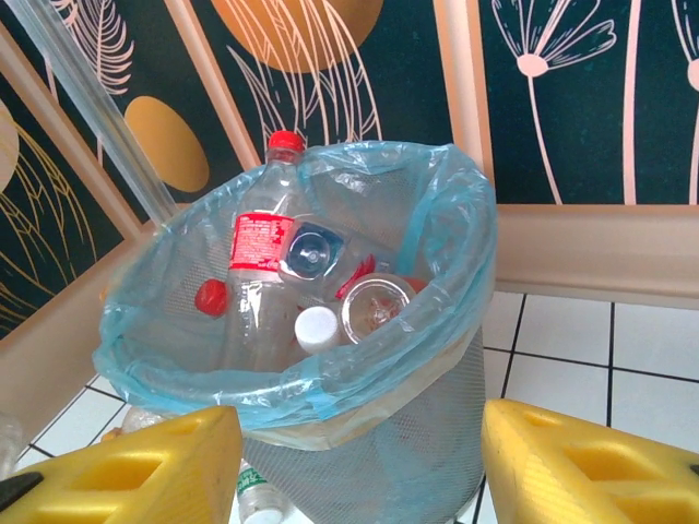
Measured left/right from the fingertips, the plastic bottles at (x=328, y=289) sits 0.018 meters left.
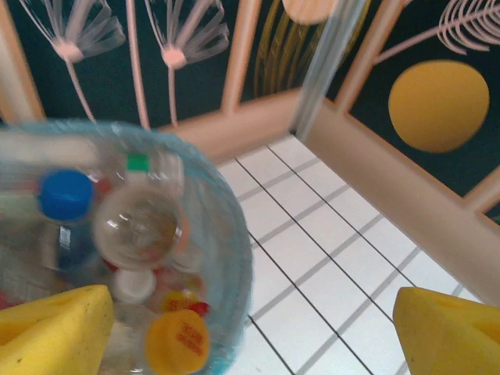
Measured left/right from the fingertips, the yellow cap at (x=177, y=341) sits 0.037 meters left.
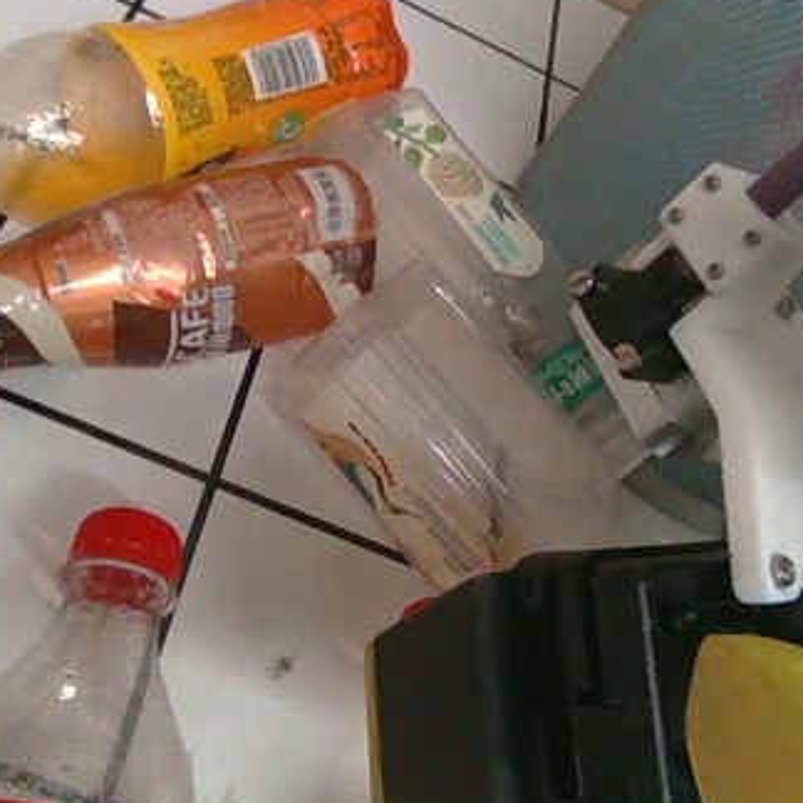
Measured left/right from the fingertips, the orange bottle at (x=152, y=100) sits 0.057 meters left.
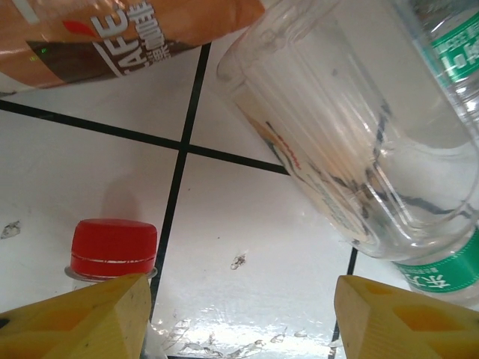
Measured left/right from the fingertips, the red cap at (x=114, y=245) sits 0.045 meters left.
